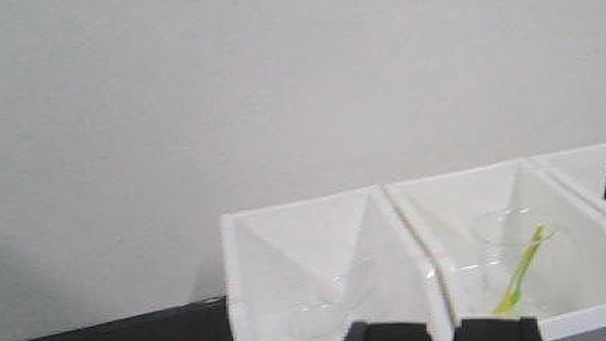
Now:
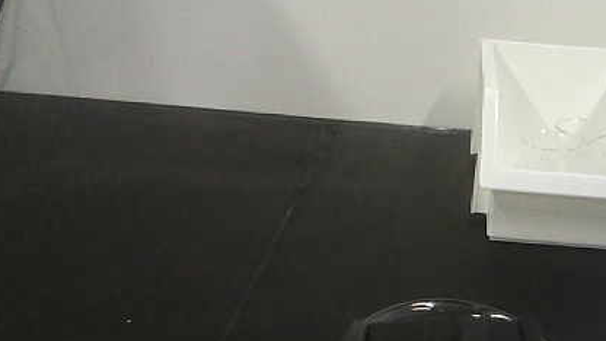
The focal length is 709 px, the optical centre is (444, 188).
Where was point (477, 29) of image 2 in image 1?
[218, 195]
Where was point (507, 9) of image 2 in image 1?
[243, 171]
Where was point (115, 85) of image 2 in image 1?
out of view
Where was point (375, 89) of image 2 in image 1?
[126, 284]
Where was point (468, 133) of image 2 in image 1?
hidden
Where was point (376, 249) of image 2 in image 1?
out of view
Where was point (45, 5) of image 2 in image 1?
out of view
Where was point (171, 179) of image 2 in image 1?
out of view
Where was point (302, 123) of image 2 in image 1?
out of view
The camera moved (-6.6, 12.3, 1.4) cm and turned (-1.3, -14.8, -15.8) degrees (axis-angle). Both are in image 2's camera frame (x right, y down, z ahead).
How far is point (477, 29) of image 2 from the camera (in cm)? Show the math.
Same point in image 1: (218, 195)
Lens distortion: small
Corrected for the turn = (218, 195) rotated by (1.3, 14.8, 15.8) degrees = (414, 145)
Parallax in y = 145 - 29 = 116 px
Pixels from centre = 145 - 188 = -43 px
Depth = (focal length * move down - pixels from centre * move ahead) / parallax = (709 * 12.3 - (-43) * 1.4) / 116 = (8720.7 - (-60.2)) / 116 = 8780.9 / 116 = 75.7 cm
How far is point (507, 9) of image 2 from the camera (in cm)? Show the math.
Same point in image 1: (243, 171)
Lens distortion: small
Corrected for the turn = (243, 171) rotated by (1.3, 14.8, 15.8) degrees = (443, 128)
Parallax in y = 128 - 9 = 119 px
Pixels from centre = 128 - 188 = -60 px
Depth = (focal length * move down - pixels from centre * move ahead) / parallax = (709 * 12.3 - (-60) * 1.4) / 119 = (8720.7 - (-84)) / 119 = 8804.7 / 119 = 74.0 cm
